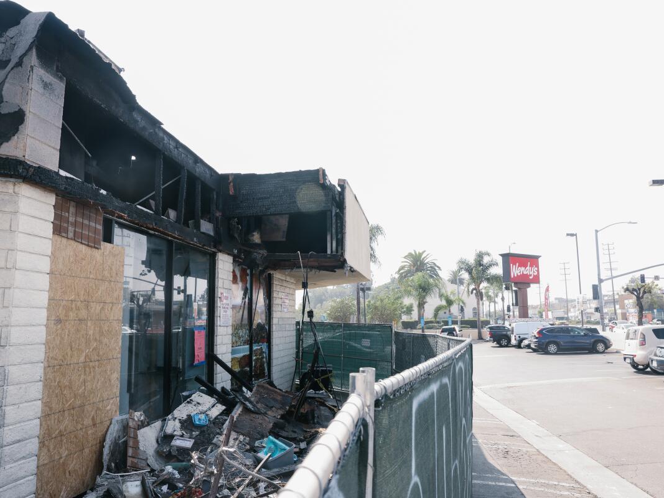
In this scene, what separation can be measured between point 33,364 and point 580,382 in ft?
49.0

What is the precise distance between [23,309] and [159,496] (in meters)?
2.33

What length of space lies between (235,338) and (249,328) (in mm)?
753

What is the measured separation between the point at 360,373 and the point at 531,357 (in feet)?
83.1

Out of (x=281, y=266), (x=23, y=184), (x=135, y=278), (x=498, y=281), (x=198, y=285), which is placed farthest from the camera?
(x=498, y=281)

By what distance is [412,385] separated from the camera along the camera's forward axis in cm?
238

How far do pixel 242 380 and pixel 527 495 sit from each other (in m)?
4.86

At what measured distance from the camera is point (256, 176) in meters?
8.84

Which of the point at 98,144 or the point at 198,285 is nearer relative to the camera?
the point at 98,144

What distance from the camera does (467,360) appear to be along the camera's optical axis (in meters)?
5.77

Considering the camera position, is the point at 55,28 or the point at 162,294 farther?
the point at 162,294

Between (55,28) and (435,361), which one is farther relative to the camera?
(55,28)

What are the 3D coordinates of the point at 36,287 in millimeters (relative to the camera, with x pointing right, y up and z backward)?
(-2696, -355, -4431)

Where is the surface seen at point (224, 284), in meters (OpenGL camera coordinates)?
(-1.93, -0.65, -8.75)

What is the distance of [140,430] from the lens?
5.97 metres

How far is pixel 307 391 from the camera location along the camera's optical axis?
891cm

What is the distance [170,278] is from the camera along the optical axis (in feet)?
23.5

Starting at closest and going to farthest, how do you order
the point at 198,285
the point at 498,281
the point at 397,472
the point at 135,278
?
the point at 397,472 < the point at 135,278 < the point at 198,285 < the point at 498,281

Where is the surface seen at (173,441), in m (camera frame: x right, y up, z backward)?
(-2.06, -2.50, -6.31)

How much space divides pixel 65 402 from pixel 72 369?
319 millimetres

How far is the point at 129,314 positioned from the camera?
6.22 meters

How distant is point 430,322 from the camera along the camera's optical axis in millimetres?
66725

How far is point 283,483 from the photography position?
5.21 meters
